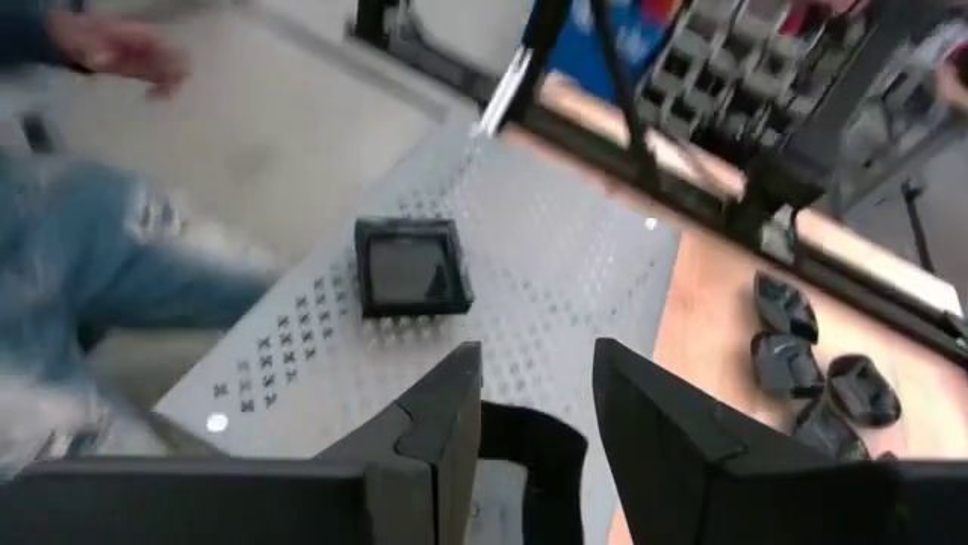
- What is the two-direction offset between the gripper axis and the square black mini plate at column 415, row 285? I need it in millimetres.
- 53mm to the left, then 51mm down
